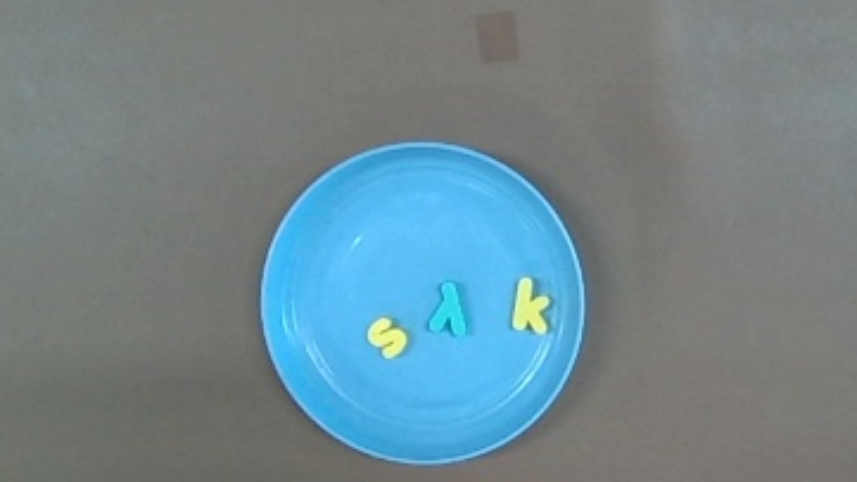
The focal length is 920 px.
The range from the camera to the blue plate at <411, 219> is 57.3cm.
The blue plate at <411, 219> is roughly 19.8cm across.
